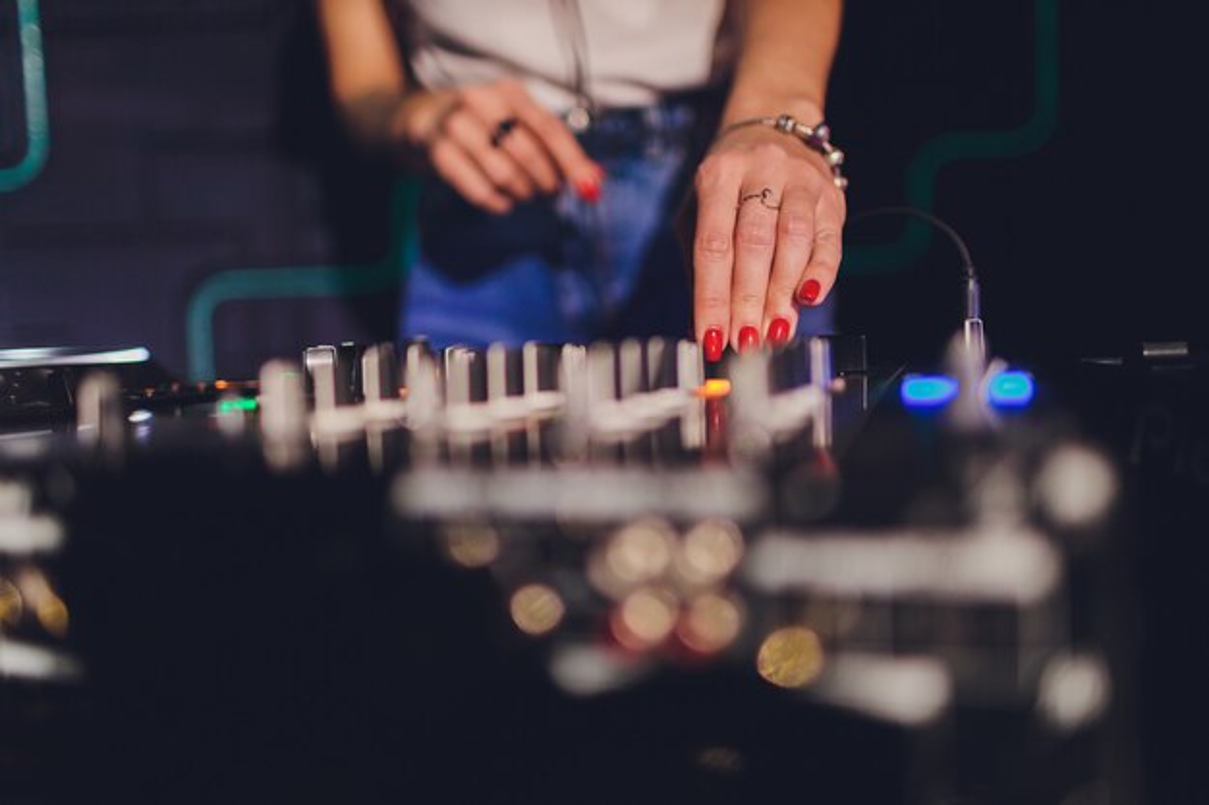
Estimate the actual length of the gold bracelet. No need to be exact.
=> Maybe 6 cm.
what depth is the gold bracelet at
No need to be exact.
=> Its depth is about 83 cm.
